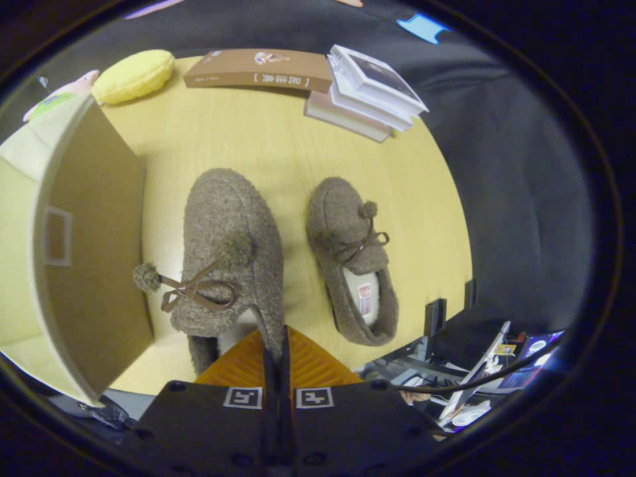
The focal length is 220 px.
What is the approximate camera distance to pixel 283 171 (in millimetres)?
290

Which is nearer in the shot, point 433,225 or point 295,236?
point 295,236

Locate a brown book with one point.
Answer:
[259, 70]

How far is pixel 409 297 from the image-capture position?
13.43 inches

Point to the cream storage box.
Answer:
(7,218)

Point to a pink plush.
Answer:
(63, 93)

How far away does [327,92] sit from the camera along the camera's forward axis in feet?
1.022

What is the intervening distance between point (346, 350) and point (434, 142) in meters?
0.631

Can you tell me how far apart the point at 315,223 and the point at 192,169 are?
0.593 ft

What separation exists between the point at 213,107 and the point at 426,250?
1.553ft

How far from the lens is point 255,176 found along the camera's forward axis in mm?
272

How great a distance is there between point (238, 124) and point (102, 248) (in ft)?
0.920

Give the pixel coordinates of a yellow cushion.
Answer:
[133, 76]

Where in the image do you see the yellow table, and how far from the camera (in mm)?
(249, 139), 281 mm

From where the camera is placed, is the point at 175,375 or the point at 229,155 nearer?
the point at 175,375

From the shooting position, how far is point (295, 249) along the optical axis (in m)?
0.272

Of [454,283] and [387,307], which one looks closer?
[387,307]

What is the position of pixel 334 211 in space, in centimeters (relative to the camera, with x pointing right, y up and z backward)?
(1.8, 3.5, -23.8)

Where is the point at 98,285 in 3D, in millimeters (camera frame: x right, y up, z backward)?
(-163, -40, -96)

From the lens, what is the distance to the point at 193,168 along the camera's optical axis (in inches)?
9.44

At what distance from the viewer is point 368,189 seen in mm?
344

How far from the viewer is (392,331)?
219 mm
